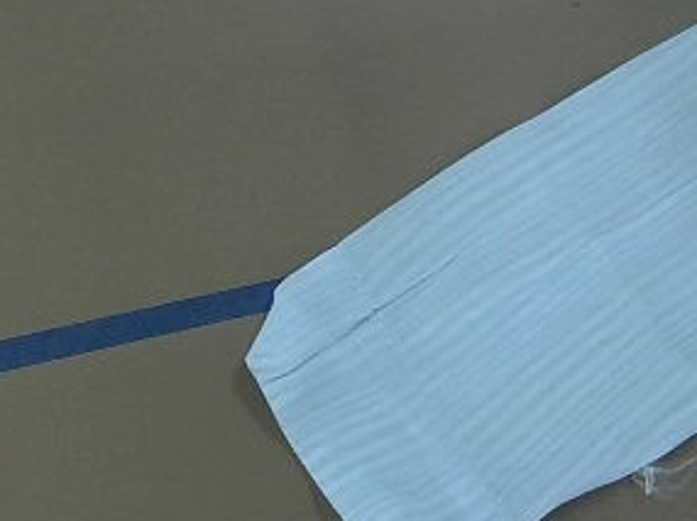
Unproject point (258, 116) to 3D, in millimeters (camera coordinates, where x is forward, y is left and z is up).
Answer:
(390, 31, 49)

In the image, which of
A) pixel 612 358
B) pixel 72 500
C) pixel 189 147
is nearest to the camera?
pixel 72 500

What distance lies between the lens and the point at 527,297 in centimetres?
40.2

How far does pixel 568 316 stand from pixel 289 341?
0.100m

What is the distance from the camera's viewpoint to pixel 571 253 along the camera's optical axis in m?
0.408

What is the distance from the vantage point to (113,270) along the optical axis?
0.367 m

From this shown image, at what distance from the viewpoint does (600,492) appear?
1.310 ft

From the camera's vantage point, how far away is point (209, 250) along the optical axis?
377 mm

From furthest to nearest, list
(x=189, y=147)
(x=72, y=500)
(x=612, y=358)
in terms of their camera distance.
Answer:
(x=612, y=358), (x=189, y=147), (x=72, y=500)

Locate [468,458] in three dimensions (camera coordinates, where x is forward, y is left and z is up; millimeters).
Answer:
(384, -39, -66)

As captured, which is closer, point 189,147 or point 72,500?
point 72,500

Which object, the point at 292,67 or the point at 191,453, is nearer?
the point at 191,453

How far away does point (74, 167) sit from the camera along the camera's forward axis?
370 millimetres

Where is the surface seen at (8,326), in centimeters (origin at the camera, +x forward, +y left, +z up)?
(35.5, 10.9, -2.1)

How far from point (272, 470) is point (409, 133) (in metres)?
0.127

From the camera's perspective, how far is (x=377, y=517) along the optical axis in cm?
37.2

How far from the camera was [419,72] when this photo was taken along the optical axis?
40.8 cm

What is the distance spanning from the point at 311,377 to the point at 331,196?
6.3 centimetres

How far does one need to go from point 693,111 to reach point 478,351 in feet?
0.406

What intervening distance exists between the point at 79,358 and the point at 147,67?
0.333ft

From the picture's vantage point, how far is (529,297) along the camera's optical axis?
0.402m

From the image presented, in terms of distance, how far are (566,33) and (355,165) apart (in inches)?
3.78

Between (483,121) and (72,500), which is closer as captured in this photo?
(72,500)
